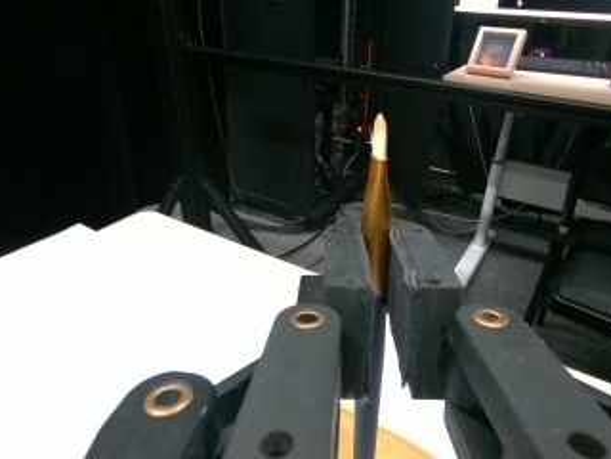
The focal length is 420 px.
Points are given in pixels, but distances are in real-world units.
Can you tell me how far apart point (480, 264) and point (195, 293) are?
1352 mm

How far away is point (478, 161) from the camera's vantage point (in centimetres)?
181.7

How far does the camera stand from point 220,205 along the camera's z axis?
158.5 cm

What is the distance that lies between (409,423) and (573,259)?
74.9 cm

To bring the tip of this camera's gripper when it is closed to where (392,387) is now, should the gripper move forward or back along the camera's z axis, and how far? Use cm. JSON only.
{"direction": "forward", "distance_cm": 23.5}

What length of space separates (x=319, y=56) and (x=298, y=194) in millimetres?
596

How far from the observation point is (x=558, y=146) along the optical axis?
55.42 inches

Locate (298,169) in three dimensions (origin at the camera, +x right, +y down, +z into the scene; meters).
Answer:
(-0.023, -0.237, 1.645)

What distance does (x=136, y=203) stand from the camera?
5.322 ft

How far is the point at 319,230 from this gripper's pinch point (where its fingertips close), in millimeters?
1691

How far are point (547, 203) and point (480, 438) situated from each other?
1.591m

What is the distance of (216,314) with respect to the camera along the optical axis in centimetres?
42.8

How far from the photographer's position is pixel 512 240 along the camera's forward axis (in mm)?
1695

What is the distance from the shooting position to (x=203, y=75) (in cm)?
144.2

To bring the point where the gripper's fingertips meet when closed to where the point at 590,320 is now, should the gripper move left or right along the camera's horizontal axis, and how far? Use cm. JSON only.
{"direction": "right", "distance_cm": 54.0}

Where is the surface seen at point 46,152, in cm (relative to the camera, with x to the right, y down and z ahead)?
(-75.1, -22.6, 126.3)

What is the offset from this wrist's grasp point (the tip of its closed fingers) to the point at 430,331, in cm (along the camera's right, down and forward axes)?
(0.6, 1.3, -3.5)

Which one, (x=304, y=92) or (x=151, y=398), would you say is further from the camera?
(x=304, y=92)

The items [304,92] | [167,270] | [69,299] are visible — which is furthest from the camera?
[304,92]

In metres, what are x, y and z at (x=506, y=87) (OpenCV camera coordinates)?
(0.479, -0.338, 0.947)

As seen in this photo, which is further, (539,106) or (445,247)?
(445,247)

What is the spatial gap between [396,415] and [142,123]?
149.0 centimetres

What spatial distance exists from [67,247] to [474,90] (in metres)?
0.811

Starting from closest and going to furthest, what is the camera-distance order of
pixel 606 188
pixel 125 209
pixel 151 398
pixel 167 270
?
pixel 151 398 → pixel 167 270 → pixel 606 188 → pixel 125 209

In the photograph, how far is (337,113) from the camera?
1.897 metres

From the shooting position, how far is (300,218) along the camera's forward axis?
69.30 inches

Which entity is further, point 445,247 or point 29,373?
point 445,247
